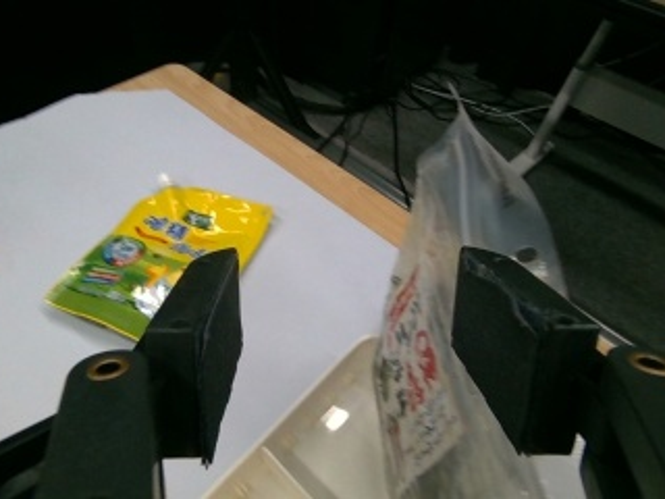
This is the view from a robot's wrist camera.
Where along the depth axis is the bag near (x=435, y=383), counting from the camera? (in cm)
21.5
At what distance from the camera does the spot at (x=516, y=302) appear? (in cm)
7.8
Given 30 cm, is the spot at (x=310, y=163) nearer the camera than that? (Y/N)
N
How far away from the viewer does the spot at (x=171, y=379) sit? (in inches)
2.6
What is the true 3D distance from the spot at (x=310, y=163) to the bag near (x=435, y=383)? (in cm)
44.6
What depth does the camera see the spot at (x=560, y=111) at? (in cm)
158.1
